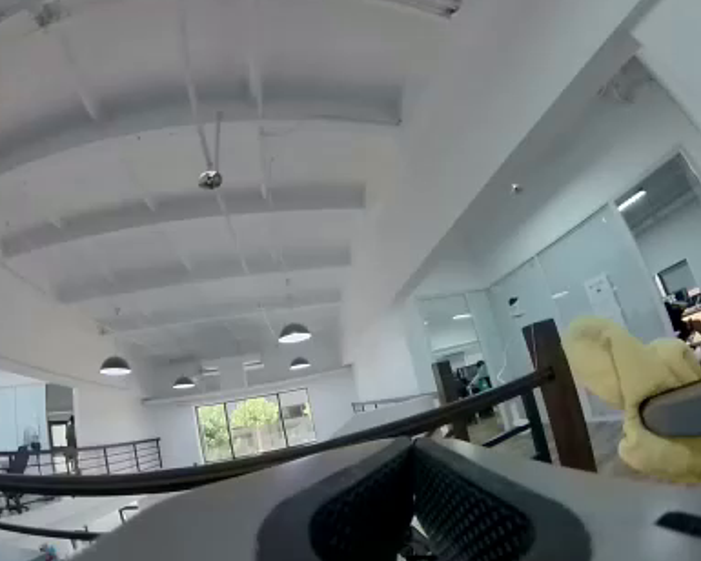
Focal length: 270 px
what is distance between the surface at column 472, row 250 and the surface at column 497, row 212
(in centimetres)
86.3cm
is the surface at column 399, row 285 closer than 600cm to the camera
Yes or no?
Yes
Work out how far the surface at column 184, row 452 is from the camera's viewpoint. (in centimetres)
553.9cm
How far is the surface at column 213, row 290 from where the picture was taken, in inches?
190.4in
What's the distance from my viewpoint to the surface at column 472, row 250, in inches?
168.4in
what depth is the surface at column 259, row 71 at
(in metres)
1.903m
